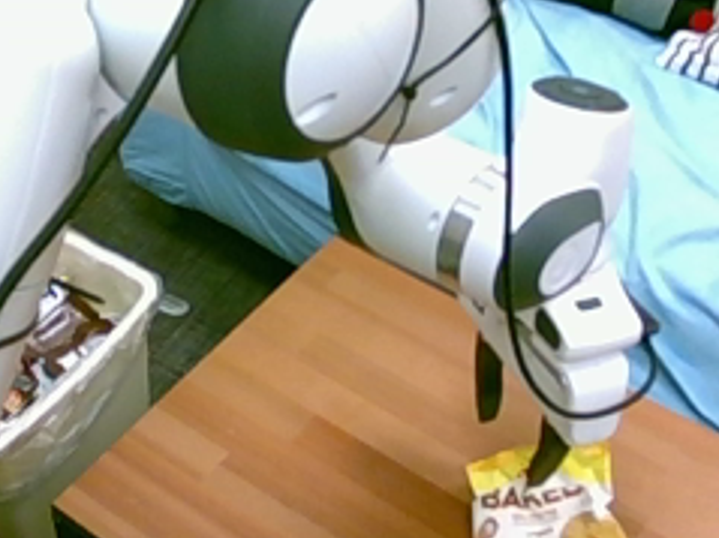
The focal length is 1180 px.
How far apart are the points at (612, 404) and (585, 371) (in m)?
0.038
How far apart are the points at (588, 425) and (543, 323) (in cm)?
8.4
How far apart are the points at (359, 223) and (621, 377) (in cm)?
22.6
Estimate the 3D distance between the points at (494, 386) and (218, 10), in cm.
68.5
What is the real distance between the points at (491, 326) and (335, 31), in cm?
61.1
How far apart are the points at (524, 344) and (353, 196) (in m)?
0.215
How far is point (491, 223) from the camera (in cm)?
76.2
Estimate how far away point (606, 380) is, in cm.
85.7
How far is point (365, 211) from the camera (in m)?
0.818
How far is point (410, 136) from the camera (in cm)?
61.6
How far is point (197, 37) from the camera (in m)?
0.414
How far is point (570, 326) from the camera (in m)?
0.846
